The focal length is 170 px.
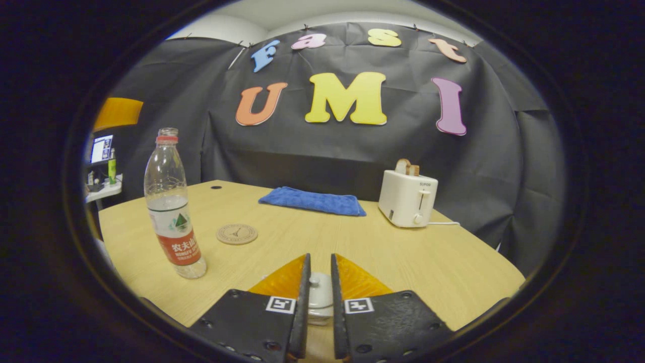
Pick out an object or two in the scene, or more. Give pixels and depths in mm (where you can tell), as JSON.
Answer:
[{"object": "wooden table", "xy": [443, 262], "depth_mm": 217}, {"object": "teapot lid", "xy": [318, 283]}]

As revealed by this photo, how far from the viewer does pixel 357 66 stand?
1.828 feet

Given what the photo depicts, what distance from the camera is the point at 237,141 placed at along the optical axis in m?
0.774

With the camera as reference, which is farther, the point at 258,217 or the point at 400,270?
the point at 258,217

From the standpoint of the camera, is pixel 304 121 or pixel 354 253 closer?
pixel 354 253

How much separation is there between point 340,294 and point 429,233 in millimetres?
417

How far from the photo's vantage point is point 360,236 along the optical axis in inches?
14.15

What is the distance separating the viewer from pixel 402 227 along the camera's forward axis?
407 millimetres

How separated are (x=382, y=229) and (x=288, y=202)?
31.2 centimetres

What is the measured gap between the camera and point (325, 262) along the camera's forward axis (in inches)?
9.68

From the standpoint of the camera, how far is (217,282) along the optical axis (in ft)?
0.482

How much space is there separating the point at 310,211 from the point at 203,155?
35.67 inches

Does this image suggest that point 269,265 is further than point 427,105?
No

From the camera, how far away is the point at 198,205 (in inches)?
15.64

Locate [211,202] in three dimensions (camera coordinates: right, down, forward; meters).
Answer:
(-0.384, 0.067, 0.446)

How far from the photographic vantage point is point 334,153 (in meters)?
0.652

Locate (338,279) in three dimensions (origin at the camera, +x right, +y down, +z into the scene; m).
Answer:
(0.010, 0.076, 0.096)

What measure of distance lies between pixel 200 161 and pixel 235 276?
103.6 cm
